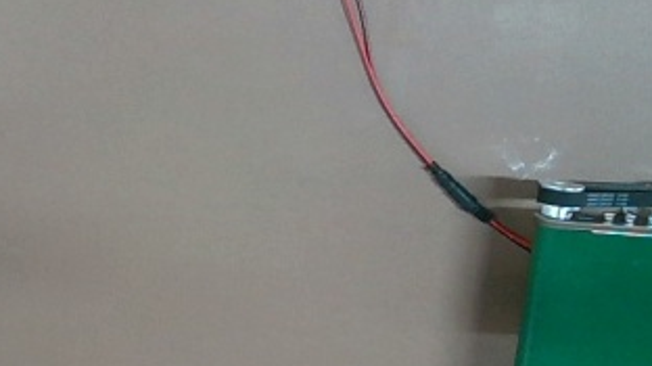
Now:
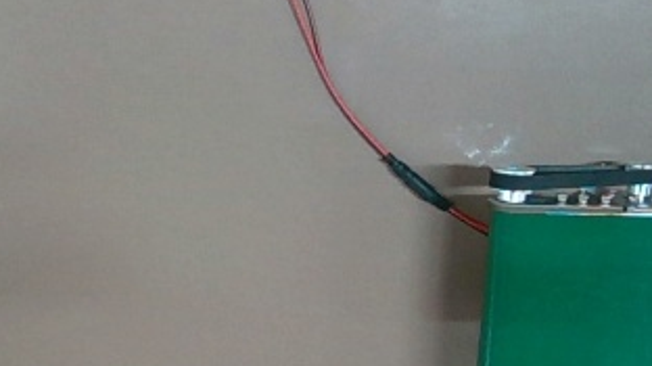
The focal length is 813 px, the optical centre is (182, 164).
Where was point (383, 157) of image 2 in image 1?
[427, 166]
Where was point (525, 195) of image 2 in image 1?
[572, 212]
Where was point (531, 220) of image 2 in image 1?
[575, 237]
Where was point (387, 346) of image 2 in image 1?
[419, 355]
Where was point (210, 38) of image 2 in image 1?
[260, 36]
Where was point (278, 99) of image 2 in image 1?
[326, 101]
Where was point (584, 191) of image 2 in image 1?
[630, 210]
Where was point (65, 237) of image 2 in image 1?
[102, 229]
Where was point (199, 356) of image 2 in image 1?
[229, 356]
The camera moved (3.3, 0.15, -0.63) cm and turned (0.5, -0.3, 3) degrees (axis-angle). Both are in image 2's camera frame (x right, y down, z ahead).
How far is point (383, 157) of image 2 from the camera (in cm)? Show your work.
Match in image 1: (427, 166)
Lens distortion: small
Without the rotation = (427, 166) rotated by (-0.5, 0.3, -3) degrees = (432, 160)
Disparity in x = 432 − 383 = 49 px
Pixels from centre = 432 − 182 = 250 px
Depth = (focal length × move right − pixels from centre × move ahead) / disparity = (813 × 3.3 − 250 × (-0.63)) / 49 = (2682.9 − (-157.5)) / 49 = 2840.4 / 49 = 58.0 cm
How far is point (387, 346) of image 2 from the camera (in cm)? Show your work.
Match in image 1: (419, 355)
Lens distortion: small
Without the rotation = (419, 355) rotated by (-0.5, 0.3, -3) degrees = (434, 350)
Disparity in x = 434 − 387 = 47 px
Pixels from centre = 434 − 182 = 252 px
Depth = (focal length × move right − pixels from centre × move ahead) / disparity = (813 × 3.3 − 252 × (-0.63)) / 47 = (2682.9 − (-158.76)) / 47 = 2841.66 / 47 = 60.5 cm
